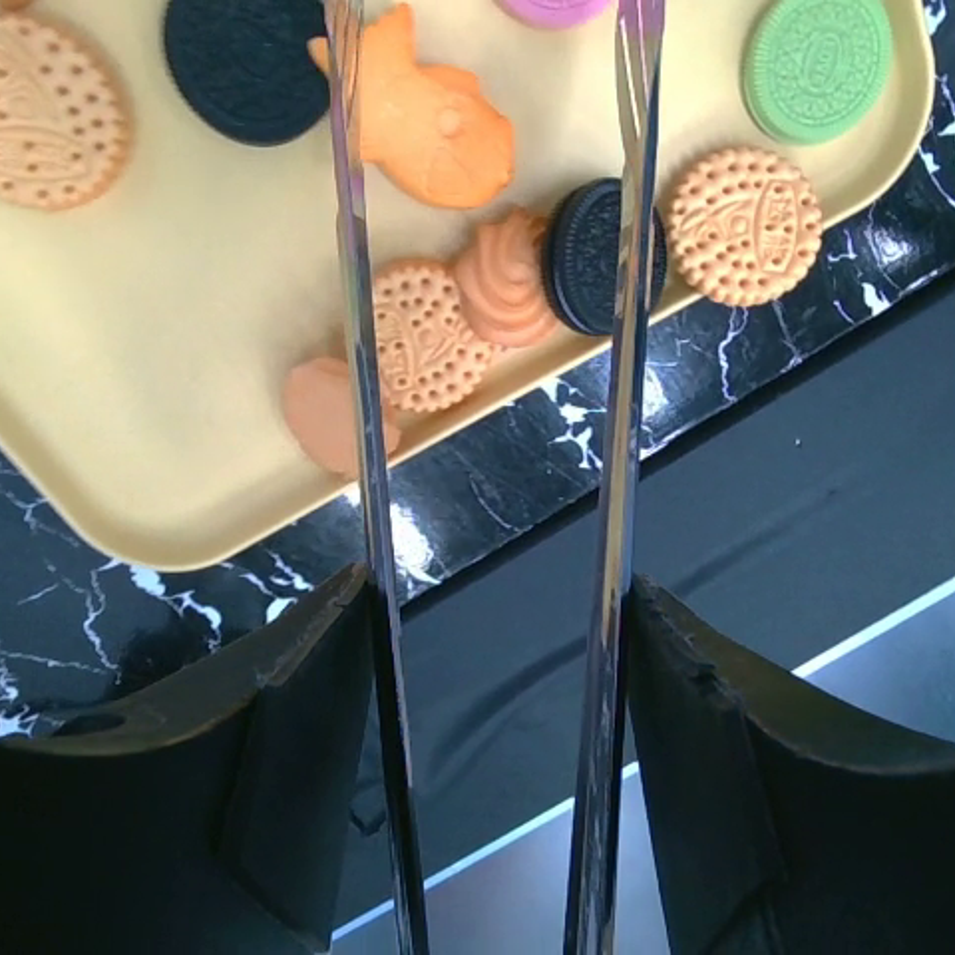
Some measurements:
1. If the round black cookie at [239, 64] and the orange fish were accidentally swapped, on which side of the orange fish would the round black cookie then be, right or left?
right
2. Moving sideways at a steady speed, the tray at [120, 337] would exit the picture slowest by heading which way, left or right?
right
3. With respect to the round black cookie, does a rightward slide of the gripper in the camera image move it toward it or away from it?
away from it
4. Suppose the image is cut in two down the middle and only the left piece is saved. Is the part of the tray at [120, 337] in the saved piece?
yes
